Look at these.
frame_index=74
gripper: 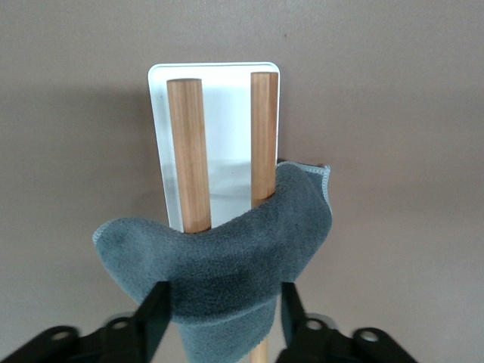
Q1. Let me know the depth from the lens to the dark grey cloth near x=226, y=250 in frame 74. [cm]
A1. 14.8 cm

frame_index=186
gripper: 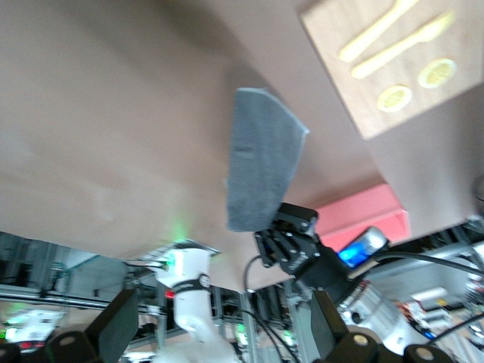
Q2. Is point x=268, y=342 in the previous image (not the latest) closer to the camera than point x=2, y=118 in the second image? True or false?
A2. True

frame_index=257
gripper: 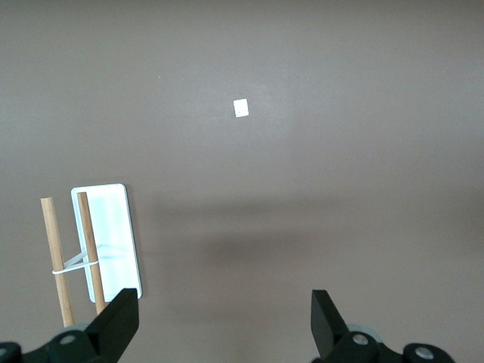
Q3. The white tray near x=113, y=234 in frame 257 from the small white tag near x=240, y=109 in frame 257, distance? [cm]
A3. 34.9 cm

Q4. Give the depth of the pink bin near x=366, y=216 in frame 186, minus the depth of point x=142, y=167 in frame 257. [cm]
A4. 28.6 cm

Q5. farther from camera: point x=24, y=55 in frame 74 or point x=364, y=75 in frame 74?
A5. Point x=364, y=75 in frame 74

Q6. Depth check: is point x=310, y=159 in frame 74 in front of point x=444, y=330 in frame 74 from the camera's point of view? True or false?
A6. True

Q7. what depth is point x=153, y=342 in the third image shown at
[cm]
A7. 61.5 cm

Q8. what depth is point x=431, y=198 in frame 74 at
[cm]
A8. 32.5 cm

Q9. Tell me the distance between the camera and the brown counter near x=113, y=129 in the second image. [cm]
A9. 54.2 cm

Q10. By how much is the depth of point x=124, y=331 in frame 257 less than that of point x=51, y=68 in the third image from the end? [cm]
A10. 8.8 cm

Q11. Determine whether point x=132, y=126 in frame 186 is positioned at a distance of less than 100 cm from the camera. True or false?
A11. True

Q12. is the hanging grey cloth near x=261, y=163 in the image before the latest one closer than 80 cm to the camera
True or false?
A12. True

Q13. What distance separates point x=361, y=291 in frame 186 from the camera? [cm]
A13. 45.0 cm

